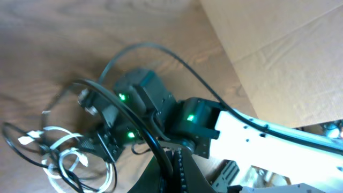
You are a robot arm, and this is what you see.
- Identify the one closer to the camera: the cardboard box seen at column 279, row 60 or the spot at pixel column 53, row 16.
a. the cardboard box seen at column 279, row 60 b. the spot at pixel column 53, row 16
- b
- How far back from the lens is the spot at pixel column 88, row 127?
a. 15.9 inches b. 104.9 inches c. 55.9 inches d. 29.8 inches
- a
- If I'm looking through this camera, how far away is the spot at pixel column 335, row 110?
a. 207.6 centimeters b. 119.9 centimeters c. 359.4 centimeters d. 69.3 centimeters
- d
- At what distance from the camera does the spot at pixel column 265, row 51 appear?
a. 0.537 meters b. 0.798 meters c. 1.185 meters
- b
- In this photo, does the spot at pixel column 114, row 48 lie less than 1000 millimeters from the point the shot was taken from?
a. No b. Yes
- b
